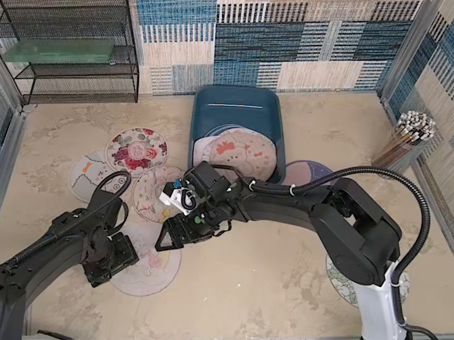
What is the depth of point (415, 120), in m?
0.91
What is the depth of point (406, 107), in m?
1.17
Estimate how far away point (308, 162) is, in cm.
107.0
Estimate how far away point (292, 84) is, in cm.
125.0
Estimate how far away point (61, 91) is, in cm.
124.7
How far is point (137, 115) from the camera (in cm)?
118.6
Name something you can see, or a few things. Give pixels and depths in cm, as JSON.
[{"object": "clear cup of pencils", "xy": [414, 128], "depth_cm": 90.1}]
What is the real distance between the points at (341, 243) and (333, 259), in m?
0.05
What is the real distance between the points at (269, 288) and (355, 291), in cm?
29.0
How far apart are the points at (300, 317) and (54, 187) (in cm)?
68.4
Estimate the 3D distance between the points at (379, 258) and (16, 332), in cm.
47.7
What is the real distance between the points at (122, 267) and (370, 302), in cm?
46.9
